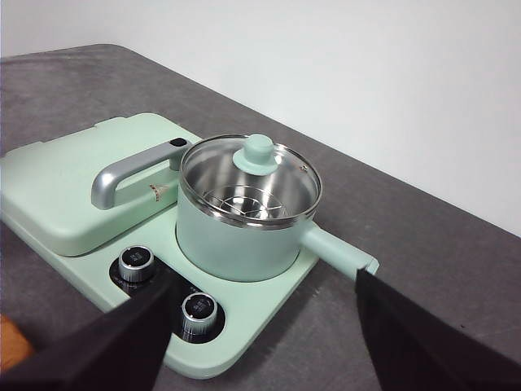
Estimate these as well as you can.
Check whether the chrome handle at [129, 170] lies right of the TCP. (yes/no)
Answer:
No
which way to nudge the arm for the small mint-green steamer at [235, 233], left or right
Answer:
Left
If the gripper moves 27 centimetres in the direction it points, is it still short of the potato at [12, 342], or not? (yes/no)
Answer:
No
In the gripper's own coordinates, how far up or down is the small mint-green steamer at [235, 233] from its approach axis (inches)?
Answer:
Down: 3.6 inches
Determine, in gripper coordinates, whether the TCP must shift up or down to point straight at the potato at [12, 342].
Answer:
Down
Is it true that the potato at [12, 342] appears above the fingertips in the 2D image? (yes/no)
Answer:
No
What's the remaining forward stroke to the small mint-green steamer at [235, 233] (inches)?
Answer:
8.3 inches
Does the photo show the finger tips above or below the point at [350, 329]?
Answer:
Above
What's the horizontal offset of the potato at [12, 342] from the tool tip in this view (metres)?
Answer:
Left: 0.216 metres
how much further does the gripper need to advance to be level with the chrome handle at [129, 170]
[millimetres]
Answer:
277 millimetres
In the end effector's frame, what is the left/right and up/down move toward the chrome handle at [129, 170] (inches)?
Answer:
Left: 5.9 inches / down: 1.9 inches
